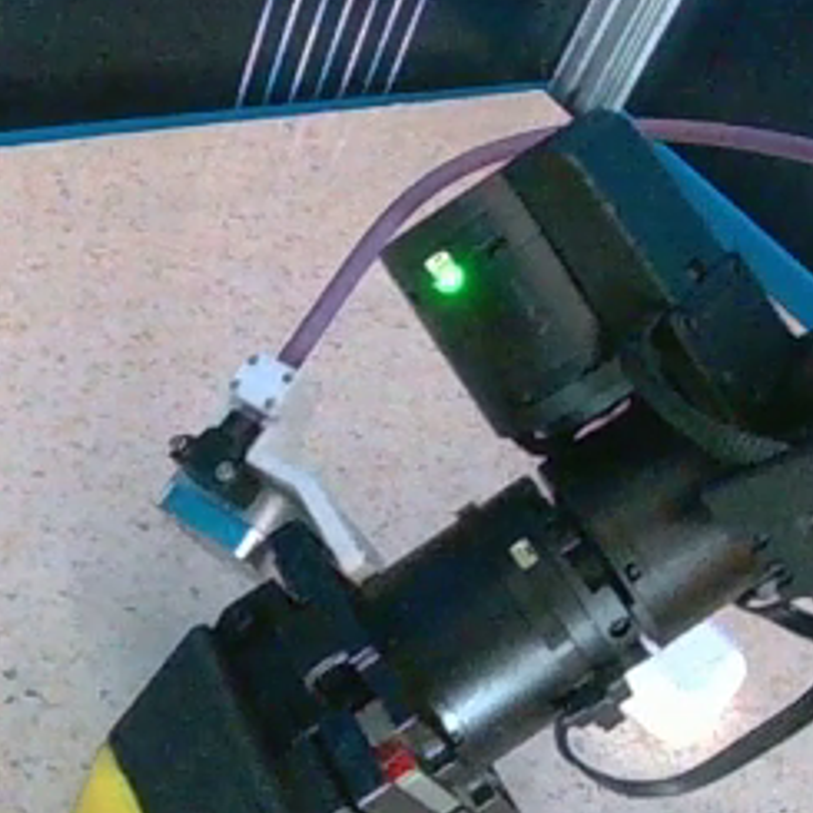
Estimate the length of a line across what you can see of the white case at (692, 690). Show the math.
Real size ≈ 4.7 cm
Edge pixels: (641, 727), (741, 656)
Size in pixels = sqrt((741 - 641)^2 + (727 - 656)^2) = 123 px
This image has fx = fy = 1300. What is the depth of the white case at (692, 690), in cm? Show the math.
Distance from the camera = focal length * real size / size in pixels = 1300 * 4.7 / 123 = 49.7 cm
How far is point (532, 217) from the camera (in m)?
0.30
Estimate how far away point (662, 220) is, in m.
0.30
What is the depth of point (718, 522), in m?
0.28
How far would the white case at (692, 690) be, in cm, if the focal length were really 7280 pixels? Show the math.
Distance from the camera = focal length * real size / size in pixels = 7280 * 4.7 / 123 = 278.2 cm
